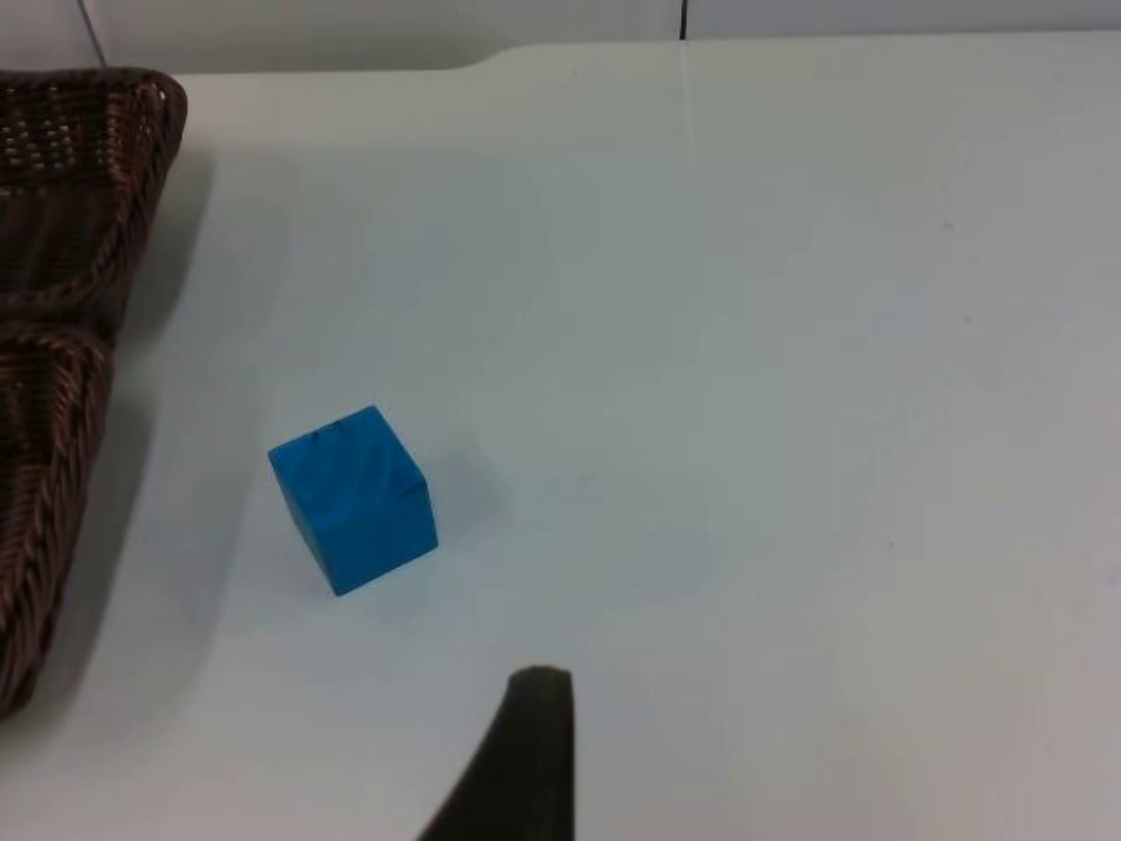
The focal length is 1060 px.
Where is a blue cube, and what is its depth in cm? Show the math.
Location: (356, 491)
Edges: (324, 428), (394, 567)
Span in pixels = sqrt((394 - 324)^2 + (567 - 428)^2) = 156 px
Physical span: about 6.6 cm
Depth = focal length * physical span / span in pixels = 1060 * 6.6 / 156 = 44.8 cm
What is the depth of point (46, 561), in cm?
39.6
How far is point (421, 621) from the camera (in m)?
0.443
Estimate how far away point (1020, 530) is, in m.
0.465
